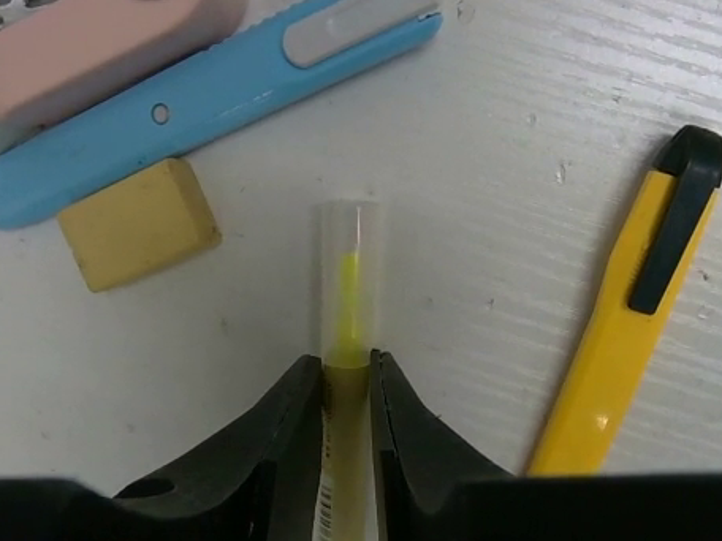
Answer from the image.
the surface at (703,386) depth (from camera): 0.14 m
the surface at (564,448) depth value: 0.14 m
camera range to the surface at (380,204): 0.15 m
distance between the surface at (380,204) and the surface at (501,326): 0.04 m
